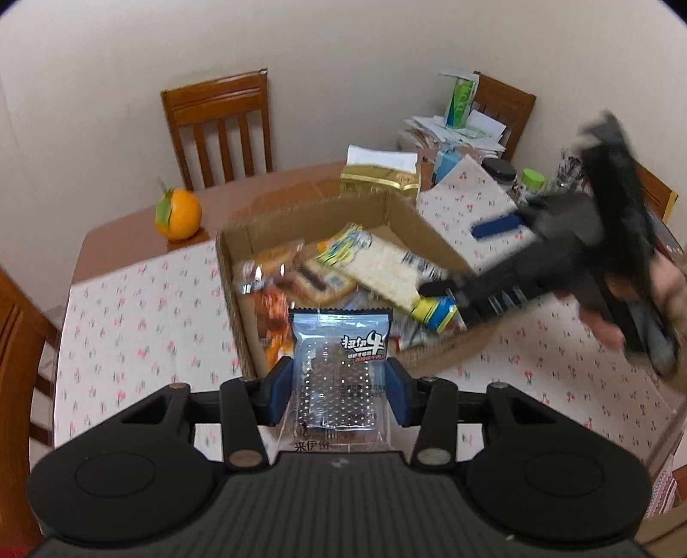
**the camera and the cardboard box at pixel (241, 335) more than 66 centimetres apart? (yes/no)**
no

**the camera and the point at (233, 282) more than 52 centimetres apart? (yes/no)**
no

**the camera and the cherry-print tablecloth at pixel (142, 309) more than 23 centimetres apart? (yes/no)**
yes

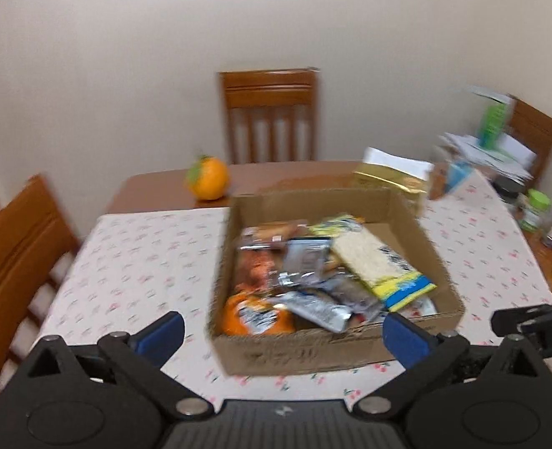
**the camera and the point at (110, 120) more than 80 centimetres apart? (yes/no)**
yes

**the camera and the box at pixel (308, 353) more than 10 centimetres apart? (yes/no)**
yes

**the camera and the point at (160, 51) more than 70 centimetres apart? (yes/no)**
yes

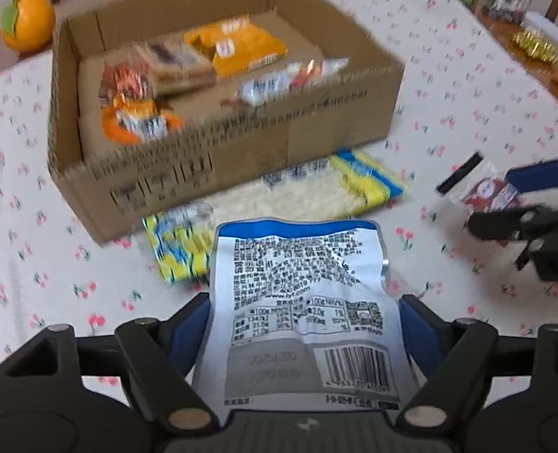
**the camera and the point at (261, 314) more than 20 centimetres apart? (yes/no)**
no

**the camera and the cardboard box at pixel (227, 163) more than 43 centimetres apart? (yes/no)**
no

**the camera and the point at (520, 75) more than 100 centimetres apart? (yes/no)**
no

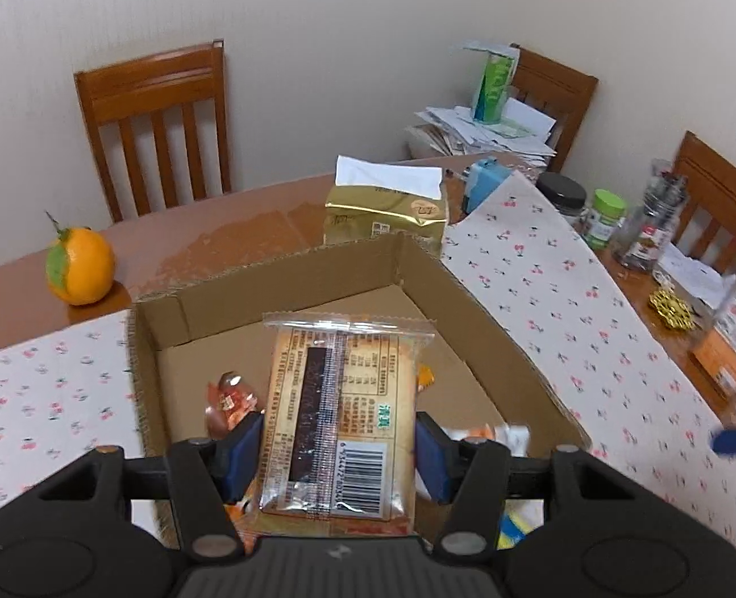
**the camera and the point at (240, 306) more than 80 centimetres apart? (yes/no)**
no

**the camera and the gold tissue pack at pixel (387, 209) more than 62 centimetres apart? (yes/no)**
no

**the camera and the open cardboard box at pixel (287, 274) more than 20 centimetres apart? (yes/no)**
yes

